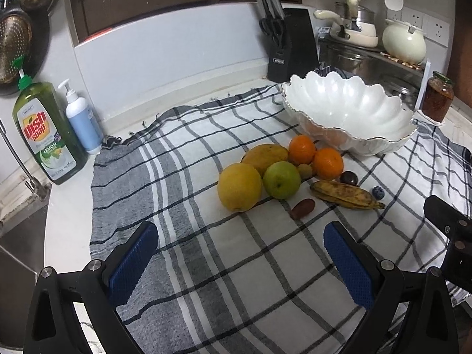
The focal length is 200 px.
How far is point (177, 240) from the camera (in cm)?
23.0
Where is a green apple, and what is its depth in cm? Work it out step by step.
Location: (281, 179)
Opposite edges: (271, 164), (292, 196)
Size in the image = √((292 − 271)² + (196 − 164)²) = 38 px
True size ≈ 4.8 cm
Distance = focal length × true size / size in the image = 200 × 4.8 / 38 = 25.3 cm
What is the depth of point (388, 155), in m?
0.305
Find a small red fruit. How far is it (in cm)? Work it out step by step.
Location: (303, 208)
Opposite edges: (291, 218), (313, 200)
Size in the image = √((313 − 291)² + (218 − 200)²) = 28 px
True size ≈ 3.5 cm
Distance = focal length × true size / size in the image = 200 × 3.5 / 28 = 25.0 cm
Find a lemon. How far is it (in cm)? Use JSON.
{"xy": [239, 186], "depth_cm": 22.7}
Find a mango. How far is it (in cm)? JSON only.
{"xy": [265, 156], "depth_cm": 27.8}
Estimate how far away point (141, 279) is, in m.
0.190
